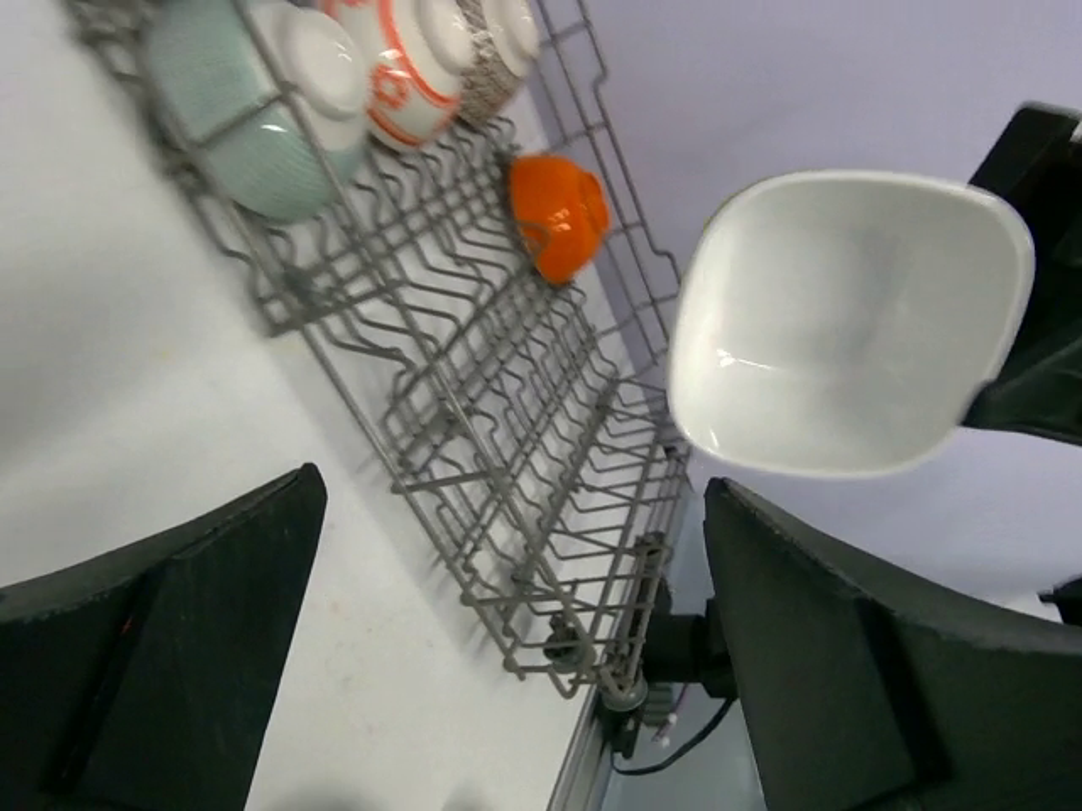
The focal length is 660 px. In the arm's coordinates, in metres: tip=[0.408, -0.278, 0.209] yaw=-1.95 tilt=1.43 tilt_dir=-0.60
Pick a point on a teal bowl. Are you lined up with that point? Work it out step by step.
Teal bowl: at (208, 71)
Spot straight below the gripper: (91, 568)
Gap right in the image ~ -0.032 m (measured parallel to the ground, though from here the point appears right of the landing spot)
Gap up in the image ~ 0.202 m
Image right, in the arm's axes = (cos(yaw), sin(yaw)) = (cos(-1.95), sin(-1.95)) = (-0.370, -0.929)
Image up, in the arm's axes = (-sin(yaw), cos(yaw)) = (0.929, -0.370)
Move = gap right * image right + gap up * image up = -0.032 * (-0.370, -0.929) + 0.202 * (0.929, -0.370) = (0.199, -0.045) m
New position = tip + move = (0.408, -0.278) + (0.199, -0.045) = (0.607, -0.323) m
Length of the move = sqrt(0.199**2 + (-0.045)**2) = 0.204 m
Lined up (within 0.02 m)? 0.204 >= 0.02, so no
